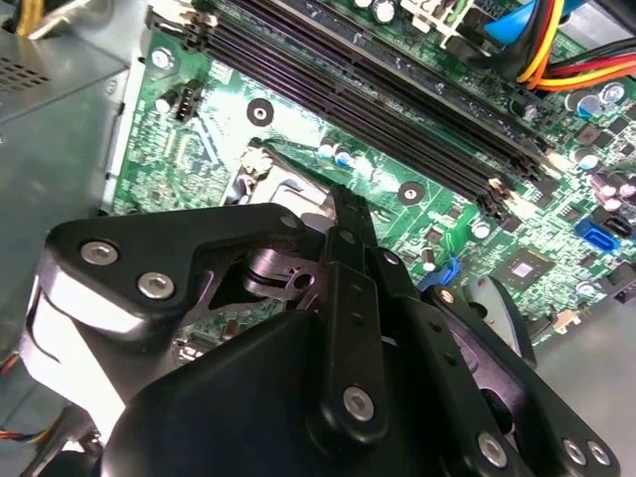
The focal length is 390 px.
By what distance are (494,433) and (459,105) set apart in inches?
3.92

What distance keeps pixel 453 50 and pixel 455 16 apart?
0.014m

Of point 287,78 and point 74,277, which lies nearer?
point 74,277

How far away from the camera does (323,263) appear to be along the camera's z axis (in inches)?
4.20

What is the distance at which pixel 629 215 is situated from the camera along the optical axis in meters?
0.172

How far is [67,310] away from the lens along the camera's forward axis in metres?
0.068

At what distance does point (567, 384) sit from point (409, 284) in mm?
159

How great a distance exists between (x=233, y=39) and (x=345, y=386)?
13.2cm

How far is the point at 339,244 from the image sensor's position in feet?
0.378

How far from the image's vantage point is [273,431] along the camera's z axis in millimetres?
60

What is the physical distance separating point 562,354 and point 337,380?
0.206 metres

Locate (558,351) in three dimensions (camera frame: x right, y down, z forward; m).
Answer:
(0.136, 0.065, 0.219)

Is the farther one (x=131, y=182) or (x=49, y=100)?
(x=131, y=182)

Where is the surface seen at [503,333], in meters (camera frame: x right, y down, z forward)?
(0.070, 0.036, 0.146)

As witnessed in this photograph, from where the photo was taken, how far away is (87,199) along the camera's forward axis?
0.637ft

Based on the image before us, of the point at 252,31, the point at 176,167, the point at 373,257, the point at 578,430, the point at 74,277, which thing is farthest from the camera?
the point at 176,167

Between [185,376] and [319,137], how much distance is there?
12.7cm

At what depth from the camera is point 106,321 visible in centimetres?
6.7

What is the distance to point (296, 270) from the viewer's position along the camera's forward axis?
0.116 metres

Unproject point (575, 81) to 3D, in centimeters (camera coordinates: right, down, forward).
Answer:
(7.5, -4.5, 11.3)

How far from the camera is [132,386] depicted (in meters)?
0.064

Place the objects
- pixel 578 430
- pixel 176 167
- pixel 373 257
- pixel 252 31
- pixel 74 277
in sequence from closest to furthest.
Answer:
pixel 74 277 → pixel 578 430 → pixel 373 257 → pixel 252 31 → pixel 176 167

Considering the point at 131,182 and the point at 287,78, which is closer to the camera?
the point at 287,78
